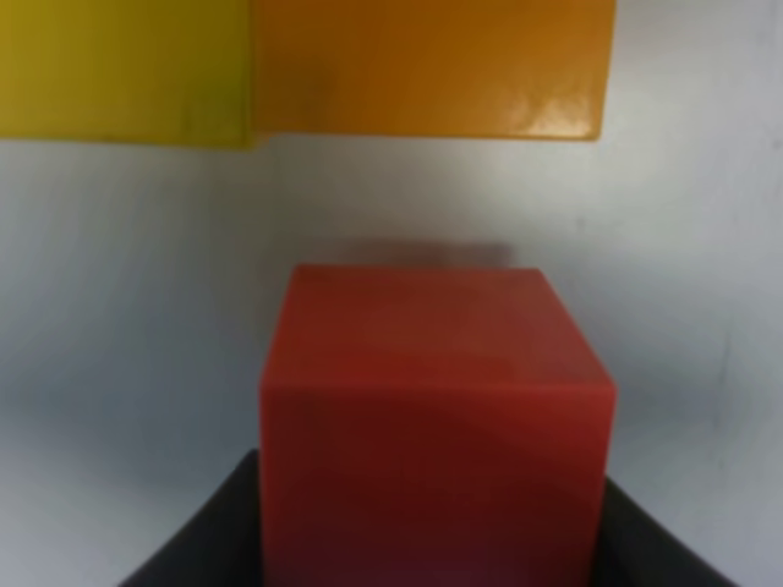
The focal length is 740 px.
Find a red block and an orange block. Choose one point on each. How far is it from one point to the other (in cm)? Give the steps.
Red block: pixel (433, 404), depth ≈ 7.7 cm
Orange block: pixel (428, 66), depth ≈ 7.9 cm
Difference in the image plane ≈ 3.6 cm
Depth difference = 7.9 − 7.7 = 0.2 cm
Total distance = √(difference in the image plane² + depth difference²) = √(3.6² + 0.2²) = 3.6 cm
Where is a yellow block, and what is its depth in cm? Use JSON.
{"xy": [121, 66], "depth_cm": 8.1}
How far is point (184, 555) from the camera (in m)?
0.077
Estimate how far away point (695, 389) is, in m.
0.133
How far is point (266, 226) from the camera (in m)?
0.125
